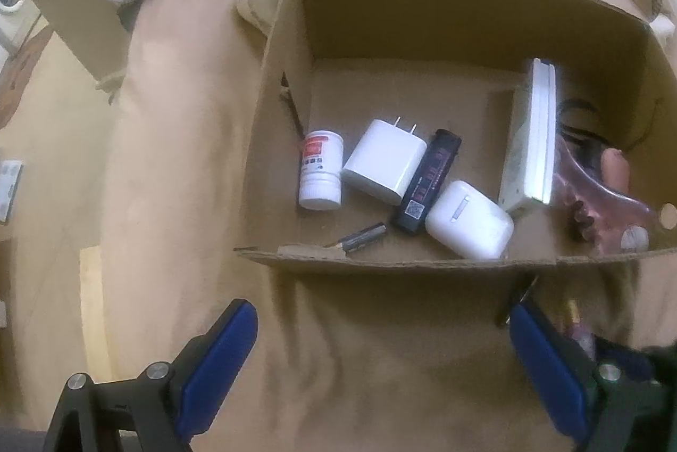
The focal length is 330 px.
[request] How wide is the white earbud case, for grasping purposes? Give it in m. Digits only.
[reply] 0.054
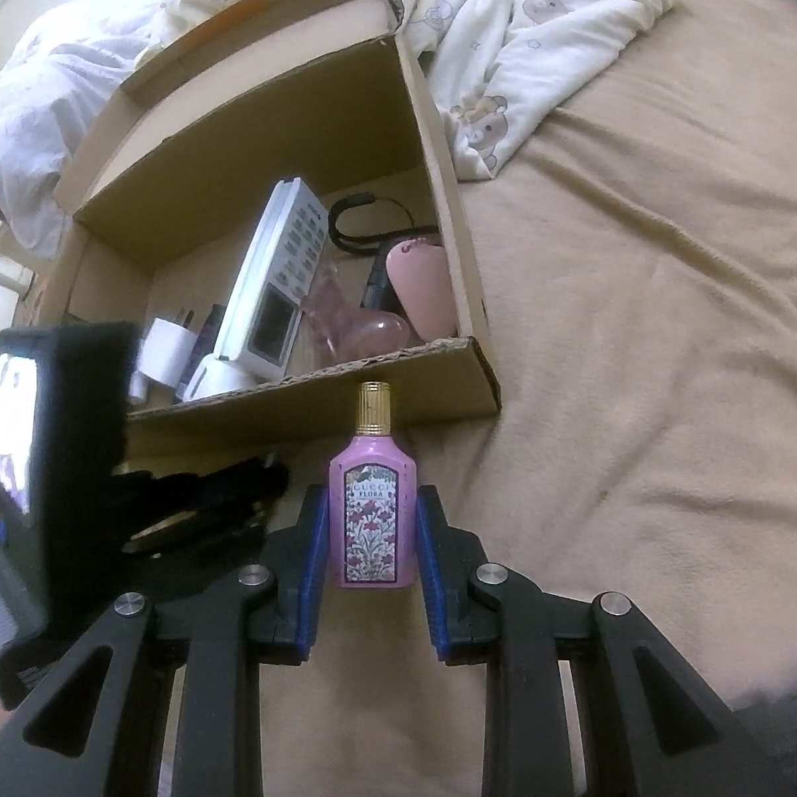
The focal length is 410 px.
[request] How wide is the pink Gucci Flora perfume bottle, for grasping purposes? Give it in m. Digits only.
[reply] 0.025
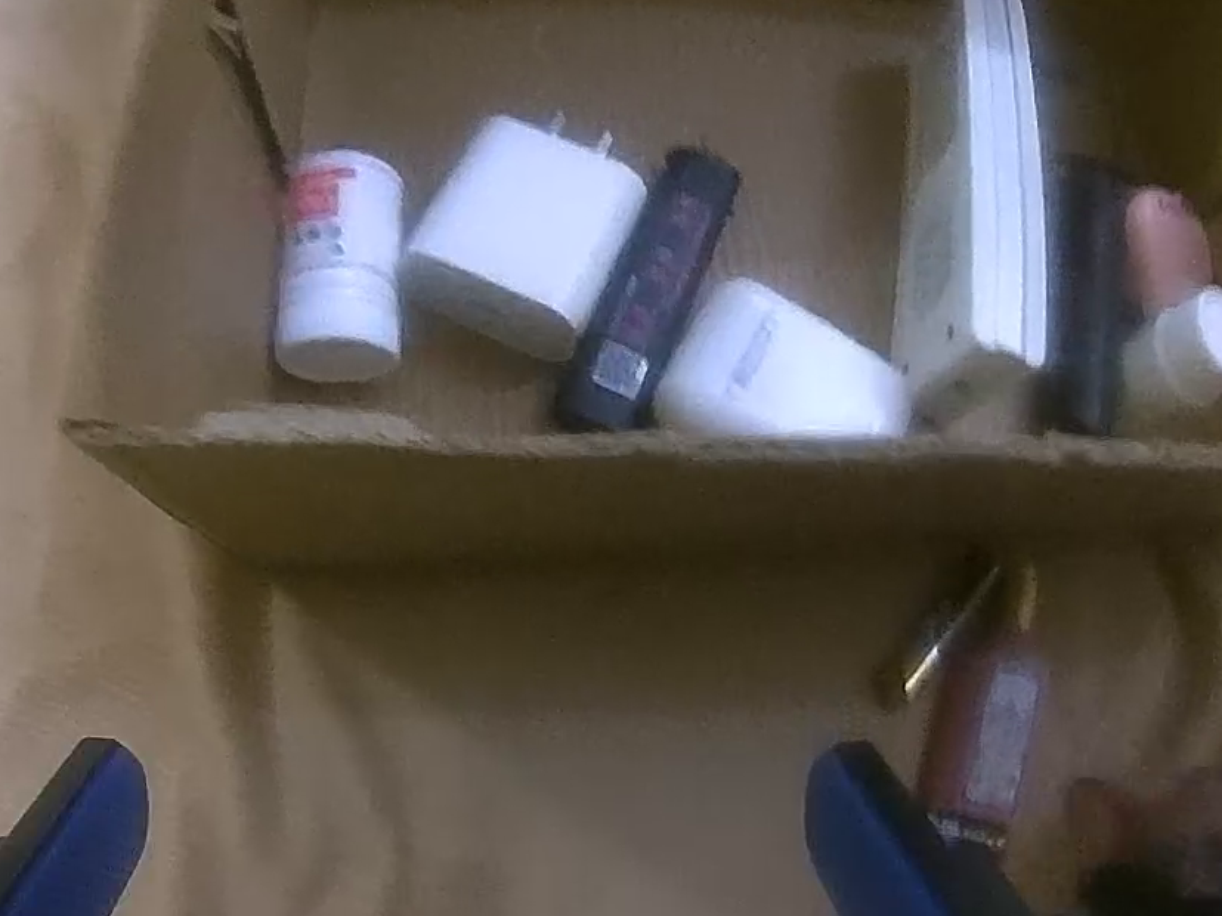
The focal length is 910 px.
[request] How wide is the white pill bottle, for grasping purposes? Give it in m. Digits only.
[reply] 0.025
